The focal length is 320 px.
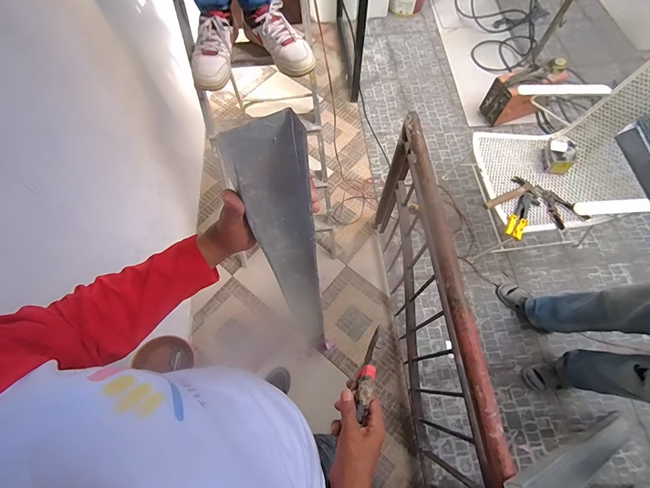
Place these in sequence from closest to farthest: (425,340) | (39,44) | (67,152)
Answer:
(39,44) < (67,152) < (425,340)

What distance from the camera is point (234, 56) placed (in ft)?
3.227

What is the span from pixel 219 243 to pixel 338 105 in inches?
82.22

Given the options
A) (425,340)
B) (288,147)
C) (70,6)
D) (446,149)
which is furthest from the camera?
(446,149)

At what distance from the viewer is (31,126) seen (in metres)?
0.739

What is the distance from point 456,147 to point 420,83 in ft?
2.070

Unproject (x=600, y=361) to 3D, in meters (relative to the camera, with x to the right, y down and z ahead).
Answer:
(1.004, 0.427, 1.163)

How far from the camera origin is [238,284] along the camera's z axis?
1669 millimetres

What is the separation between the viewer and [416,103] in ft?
7.205

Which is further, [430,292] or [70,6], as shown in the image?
[430,292]

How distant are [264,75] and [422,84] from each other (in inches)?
46.38

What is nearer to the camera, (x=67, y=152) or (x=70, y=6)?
(x=67, y=152)

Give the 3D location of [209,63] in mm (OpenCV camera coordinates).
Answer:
(-320, -498, 880)

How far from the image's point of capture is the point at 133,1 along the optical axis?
4.404 feet

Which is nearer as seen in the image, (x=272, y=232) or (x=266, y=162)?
(x=266, y=162)

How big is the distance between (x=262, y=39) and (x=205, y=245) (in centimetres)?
76.1

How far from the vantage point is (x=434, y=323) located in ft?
5.052

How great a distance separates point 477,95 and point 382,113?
68.4cm

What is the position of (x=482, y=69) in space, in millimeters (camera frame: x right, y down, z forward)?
(1183, -1308, 2398)

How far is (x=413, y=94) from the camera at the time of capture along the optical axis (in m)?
2.255

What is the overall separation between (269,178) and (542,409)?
5.538 ft

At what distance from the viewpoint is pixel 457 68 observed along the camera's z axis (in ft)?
7.785

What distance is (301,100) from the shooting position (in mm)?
1960
